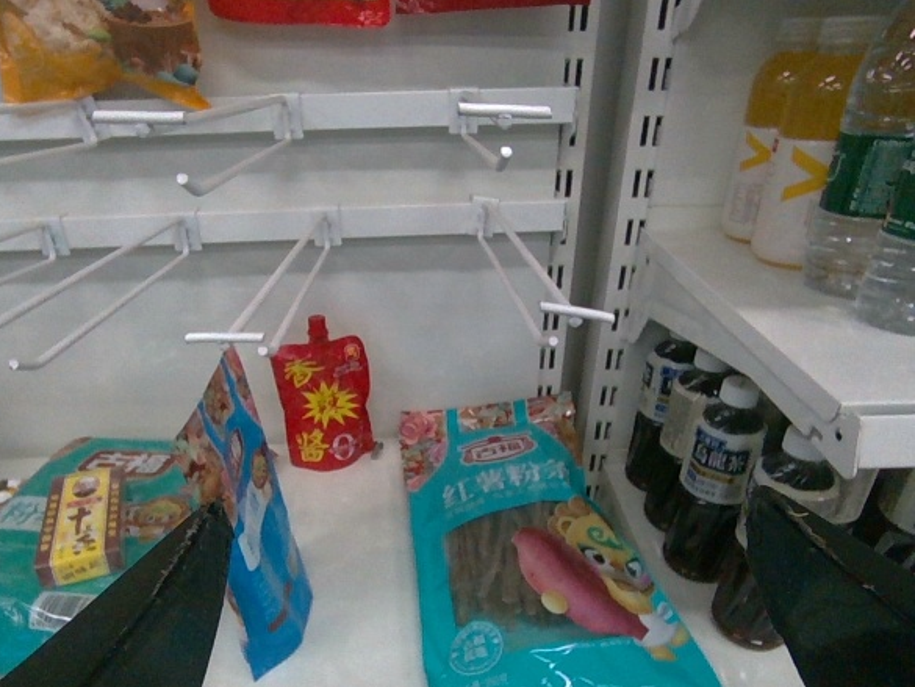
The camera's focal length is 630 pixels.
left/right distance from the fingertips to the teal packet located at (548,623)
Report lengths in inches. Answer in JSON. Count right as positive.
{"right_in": 3.2}
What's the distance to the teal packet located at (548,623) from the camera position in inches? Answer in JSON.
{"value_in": 18.1}
